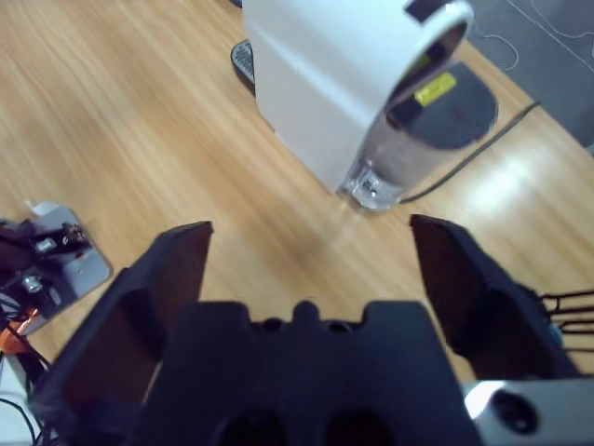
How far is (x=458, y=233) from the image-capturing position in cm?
9.1

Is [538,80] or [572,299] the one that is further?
[538,80]

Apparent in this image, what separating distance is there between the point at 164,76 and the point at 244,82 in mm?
117

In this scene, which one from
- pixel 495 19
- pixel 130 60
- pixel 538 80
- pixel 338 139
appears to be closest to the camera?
pixel 338 139

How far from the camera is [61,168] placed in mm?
357

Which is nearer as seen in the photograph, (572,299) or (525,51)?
(572,299)

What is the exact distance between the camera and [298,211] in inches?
14.54

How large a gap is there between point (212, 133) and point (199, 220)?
0.129m

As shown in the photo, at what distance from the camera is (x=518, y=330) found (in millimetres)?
64

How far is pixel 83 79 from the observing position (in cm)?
40.5

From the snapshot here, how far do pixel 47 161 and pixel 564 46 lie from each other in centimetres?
276.8

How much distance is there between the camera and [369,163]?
0.952ft

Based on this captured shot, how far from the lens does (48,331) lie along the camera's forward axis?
0.294 m

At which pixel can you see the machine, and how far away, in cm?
[338,84], 24.8 cm

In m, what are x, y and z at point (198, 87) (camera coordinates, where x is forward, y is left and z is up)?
(0.421, 0.144, 0.200)

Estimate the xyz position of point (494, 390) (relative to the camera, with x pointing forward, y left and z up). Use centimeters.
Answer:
(4.4, -3.4, -2.8)

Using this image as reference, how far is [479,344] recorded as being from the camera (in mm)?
77

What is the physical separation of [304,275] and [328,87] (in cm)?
20.7
